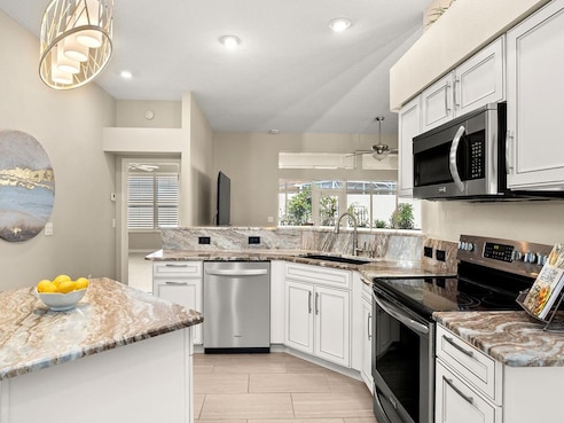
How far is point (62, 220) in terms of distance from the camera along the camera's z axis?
149 inches

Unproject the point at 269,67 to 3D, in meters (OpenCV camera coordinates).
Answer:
(-0.13, -1.58, 4.02)

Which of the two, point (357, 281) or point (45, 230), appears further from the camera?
point (45, 230)

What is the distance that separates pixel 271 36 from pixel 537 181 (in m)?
2.59

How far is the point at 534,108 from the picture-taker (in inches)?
57.2

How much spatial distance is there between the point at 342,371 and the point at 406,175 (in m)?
1.63

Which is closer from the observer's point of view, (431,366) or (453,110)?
(431,366)

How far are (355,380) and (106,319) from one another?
6.91ft

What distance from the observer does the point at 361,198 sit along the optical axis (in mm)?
7803

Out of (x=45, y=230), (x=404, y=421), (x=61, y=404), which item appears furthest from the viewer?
(x=45, y=230)

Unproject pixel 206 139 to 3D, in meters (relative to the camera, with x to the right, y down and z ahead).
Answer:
(-1.30, -1.25, 6.35)

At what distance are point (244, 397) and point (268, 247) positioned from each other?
1.66m

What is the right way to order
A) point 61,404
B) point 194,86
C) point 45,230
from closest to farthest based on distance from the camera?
1. point 61,404
2. point 45,230
3. point 194,86

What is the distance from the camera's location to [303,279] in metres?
3.22

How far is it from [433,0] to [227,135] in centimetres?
520

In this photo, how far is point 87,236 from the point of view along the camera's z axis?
4.33 meters

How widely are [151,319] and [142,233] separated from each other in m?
8.63

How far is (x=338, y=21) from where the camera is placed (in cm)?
302

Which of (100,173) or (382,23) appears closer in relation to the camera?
(382,23)

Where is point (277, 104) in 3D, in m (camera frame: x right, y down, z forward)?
(-0.06, -1.58, 5.46)

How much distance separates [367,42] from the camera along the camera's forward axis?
11.2 ft

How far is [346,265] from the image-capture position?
9.44 feet

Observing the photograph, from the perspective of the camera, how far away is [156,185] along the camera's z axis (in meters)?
9.69
